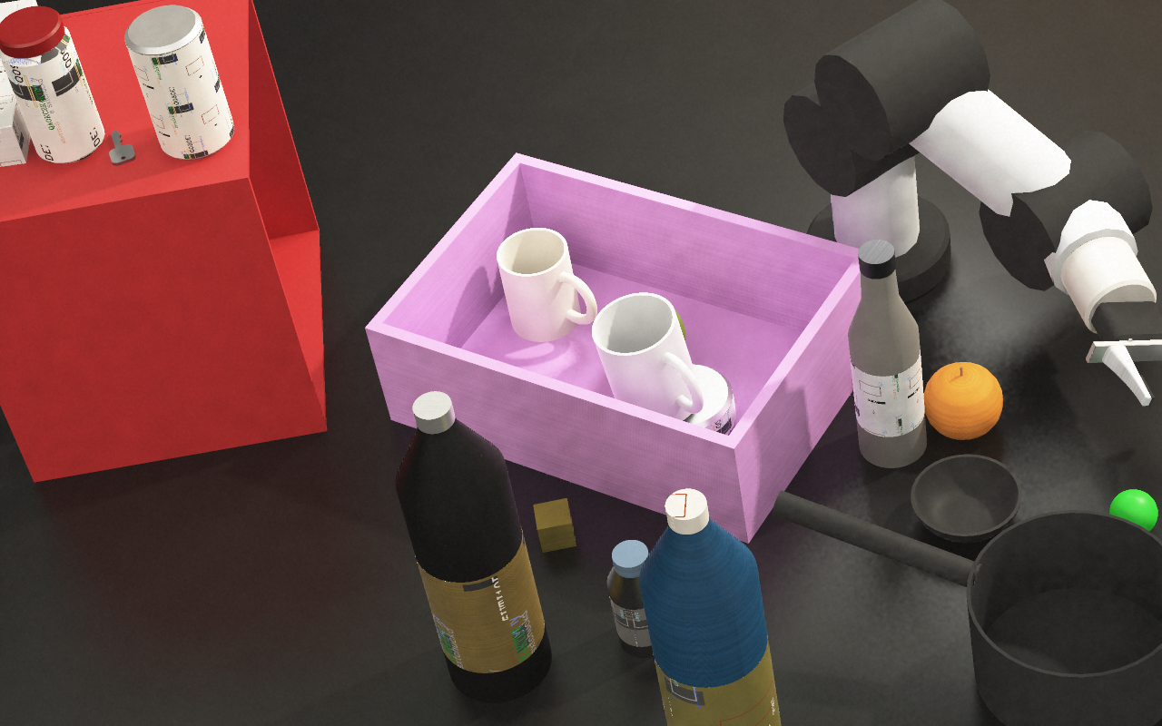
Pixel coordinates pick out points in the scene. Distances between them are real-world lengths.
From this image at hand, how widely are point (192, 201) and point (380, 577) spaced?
367 millimetres

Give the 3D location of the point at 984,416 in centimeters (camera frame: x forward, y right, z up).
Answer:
(220.2, 35.1, -4.7)

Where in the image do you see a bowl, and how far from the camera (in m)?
(966,497), 2.187 m

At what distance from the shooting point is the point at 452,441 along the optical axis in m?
1.932

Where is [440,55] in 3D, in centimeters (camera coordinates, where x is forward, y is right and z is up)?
(275.5, -15.3, 33.4)

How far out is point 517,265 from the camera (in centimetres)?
241.3

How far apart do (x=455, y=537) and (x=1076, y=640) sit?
51.8 cm

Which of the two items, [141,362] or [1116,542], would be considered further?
[141,362]

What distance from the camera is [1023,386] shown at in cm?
227.7

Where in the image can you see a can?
(180, 82)

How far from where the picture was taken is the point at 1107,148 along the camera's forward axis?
224.4 cm

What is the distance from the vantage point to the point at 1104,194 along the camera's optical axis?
2.226 meters

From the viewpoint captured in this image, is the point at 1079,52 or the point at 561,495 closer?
the point at 561,495

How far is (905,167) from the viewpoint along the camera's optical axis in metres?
2.308

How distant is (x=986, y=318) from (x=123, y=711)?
0.858m

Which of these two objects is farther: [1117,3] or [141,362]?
[1117,3]

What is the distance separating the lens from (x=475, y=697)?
2.110 metres

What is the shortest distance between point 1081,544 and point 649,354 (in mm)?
401

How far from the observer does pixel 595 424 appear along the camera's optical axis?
86.30 inches
